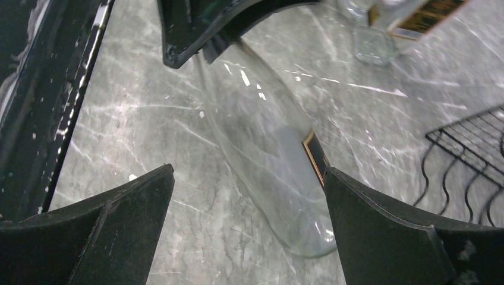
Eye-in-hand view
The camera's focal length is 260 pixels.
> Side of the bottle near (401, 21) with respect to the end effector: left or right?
right
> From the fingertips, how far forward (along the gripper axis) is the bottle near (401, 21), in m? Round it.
0.23
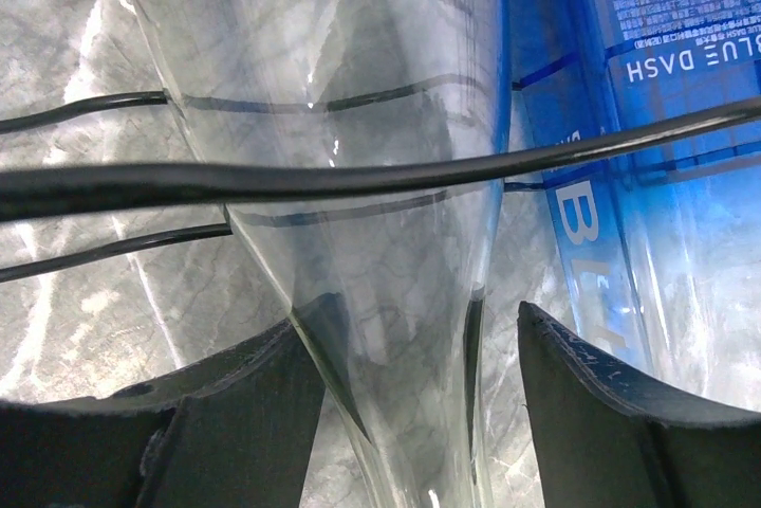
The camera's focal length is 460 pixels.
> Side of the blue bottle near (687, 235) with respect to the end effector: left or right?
right
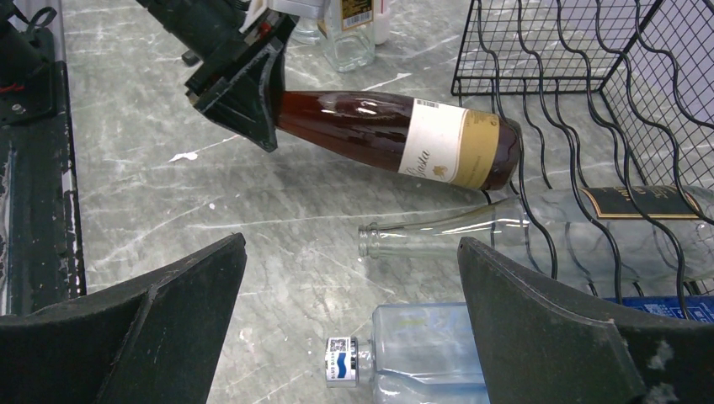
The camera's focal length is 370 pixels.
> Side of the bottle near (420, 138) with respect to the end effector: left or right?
right
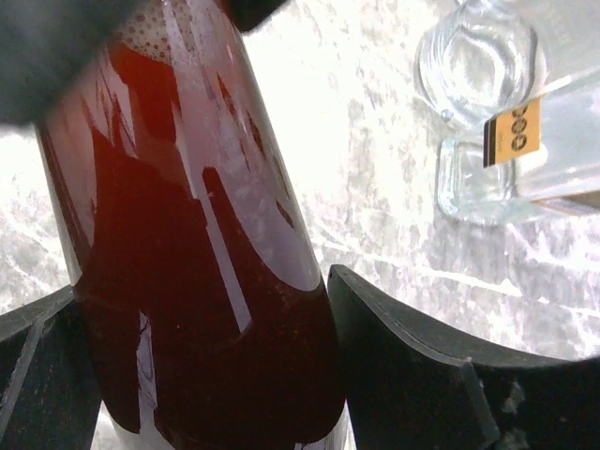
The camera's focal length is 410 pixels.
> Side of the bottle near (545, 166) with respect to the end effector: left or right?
right
